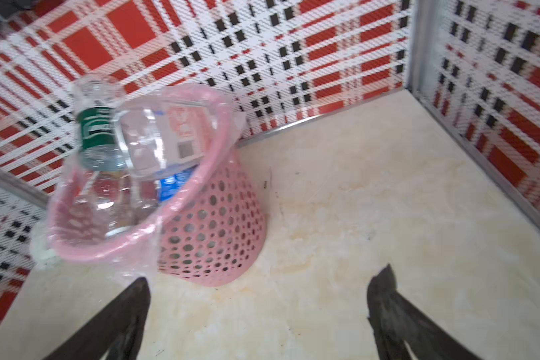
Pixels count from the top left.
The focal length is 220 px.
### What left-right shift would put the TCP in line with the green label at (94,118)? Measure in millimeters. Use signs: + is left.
+196

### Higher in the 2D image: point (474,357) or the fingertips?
the fingertips

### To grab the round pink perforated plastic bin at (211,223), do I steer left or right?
left

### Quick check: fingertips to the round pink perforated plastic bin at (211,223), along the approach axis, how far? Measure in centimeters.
15.9

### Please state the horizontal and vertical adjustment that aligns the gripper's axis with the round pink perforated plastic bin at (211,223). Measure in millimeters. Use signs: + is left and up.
[+56, -100]

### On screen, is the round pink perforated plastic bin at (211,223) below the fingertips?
no

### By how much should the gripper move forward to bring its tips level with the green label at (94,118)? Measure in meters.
0.200

